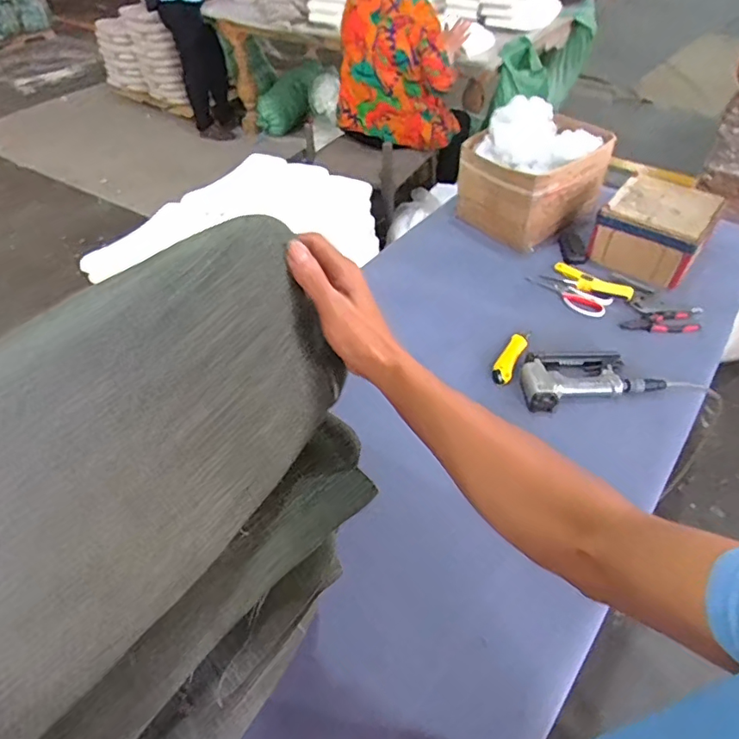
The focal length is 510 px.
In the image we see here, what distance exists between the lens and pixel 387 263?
1.42 meters

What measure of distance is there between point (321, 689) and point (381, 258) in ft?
3.48

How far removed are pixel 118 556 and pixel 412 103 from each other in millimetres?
2363

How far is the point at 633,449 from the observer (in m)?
0.90

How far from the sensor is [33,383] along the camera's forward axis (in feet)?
0.85

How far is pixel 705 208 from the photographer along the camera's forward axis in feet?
3.45

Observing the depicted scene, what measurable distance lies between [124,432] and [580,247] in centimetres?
123.8

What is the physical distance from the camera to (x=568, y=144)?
1.19 meters

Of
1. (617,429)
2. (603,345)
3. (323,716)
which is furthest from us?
(603,345)

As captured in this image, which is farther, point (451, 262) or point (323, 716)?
point (451, 262)

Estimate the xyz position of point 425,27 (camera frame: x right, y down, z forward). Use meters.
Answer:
(0.231, -1.402, 2.113)

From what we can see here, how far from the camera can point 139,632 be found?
0.33 m

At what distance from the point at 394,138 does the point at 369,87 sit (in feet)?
0.78

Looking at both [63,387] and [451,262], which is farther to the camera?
[451,262]

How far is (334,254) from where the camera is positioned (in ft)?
1.44

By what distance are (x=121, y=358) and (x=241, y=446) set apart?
0.12 m

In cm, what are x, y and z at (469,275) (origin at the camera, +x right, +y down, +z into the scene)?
(25.3, -23.8, 129.7)

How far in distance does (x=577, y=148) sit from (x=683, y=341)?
0.50 meters

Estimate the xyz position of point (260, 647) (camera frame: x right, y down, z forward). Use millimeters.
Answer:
(-94, 239, 442)

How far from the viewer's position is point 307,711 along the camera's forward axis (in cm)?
61.1

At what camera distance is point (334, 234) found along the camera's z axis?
87.26 inches

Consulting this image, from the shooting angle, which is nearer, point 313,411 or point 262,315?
point 262,315

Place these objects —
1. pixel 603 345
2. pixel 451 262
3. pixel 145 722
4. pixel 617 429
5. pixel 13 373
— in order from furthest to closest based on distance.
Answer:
pixel 451 262 → pixel 603 345 → pixel 617 429 → pixel 145 722 → pixel 13 373
